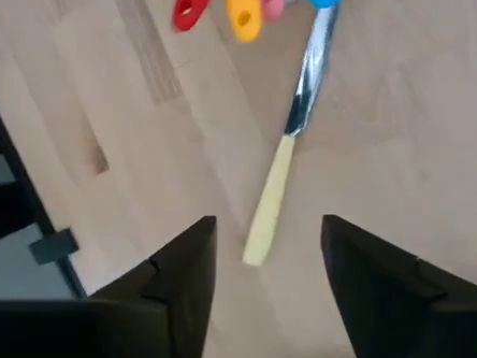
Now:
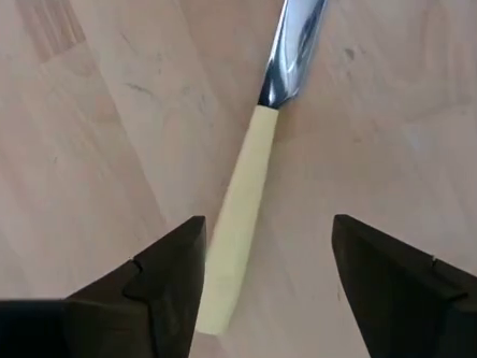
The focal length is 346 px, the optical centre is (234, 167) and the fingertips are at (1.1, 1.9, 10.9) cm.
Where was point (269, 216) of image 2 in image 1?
[290, 199]
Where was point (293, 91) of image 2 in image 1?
[304, 126]
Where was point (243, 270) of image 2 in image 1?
[273, 230]
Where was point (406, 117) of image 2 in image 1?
[367, 142]
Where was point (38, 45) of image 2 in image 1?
[154, 96]
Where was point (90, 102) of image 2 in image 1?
[185, 129]
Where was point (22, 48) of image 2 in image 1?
[144, 98]
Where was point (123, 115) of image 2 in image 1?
[204, 137]
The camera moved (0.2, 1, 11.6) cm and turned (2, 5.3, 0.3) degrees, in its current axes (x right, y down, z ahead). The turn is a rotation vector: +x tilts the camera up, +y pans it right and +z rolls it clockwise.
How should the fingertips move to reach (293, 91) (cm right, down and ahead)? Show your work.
In image 1: (304, 126)
Lens distortion: small
Corrected for the turn = (304, 126) rotated by (-2, -5.3, -0.3) degrees = (271, 138)
Shift in y = 138 - 91 = 47 px
Pixels from centre = 138 - 167 = -29 px
Depth = (focal length * move down - pixels from centre * move ahead) / shift = (346 * 1 - (-29) * 11.6) / 47 = (346 - (-336.4)) / 47 = 682.4 / 47 = 14.5 cm
Right of the camera = (x - centre x) * depth / focal length = (293 - 234) * 14.5 / 346 = 2.5 cm
Down from the camera = (y - centre y) * depth / focal length = (91 - 167) * 14.5 / 346 = -3.2 cm
Offset = (right, down, depth) - fingertips = (2.5, -3.2, 14.5) - (1.1, 1.9, 10.9) = (1.4, -5.1, 3.6) cm
Between the fingers? no
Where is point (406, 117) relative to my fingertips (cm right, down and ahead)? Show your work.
In image 1: (367, 142)
Lens distortion: small
Corrected for the turn = (367, 142) rotated by (-2, -5.3, -0.3) degrees = (331, 154)
Shift in x = 331 - 406 = -75 px
Pixels from centre = 331 - 234 = 97 px
Depth = (focal length * move right - pixels from centre * move ahead) / shift = (346 * 0.2 - 97 * 11.6) / (-75) = (69.2 - 1125.2) / (-75) = -1056 / (-75) = 14.1 cm
Right of the camera = (x - centre x) * depth / focal length = (406 - 234) * 14.1 / 346 = 7.0 cm
Down from the camera = (y - centre y) * depth / focal length = (117 - 167) * 14.1 / 346 = -2.0 cm
Offset = (right, down, depth) - fingertips = (7.0, -2.0, 14.1) - (1.1, 1.9, 10.9) = (5.9, -3.9, 3.2) cm
Between the fingers? no
